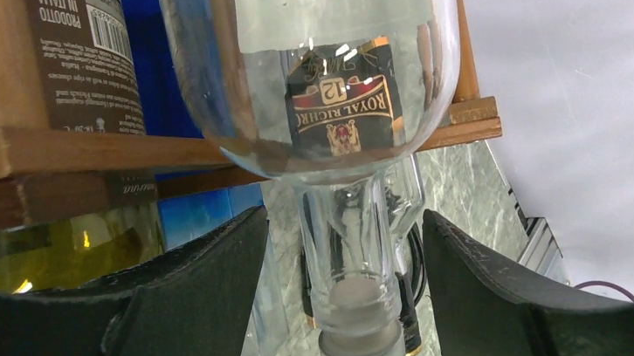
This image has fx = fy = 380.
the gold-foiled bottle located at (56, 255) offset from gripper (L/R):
Left: 8.6 centimeters.
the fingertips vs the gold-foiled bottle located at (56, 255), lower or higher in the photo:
Higher.
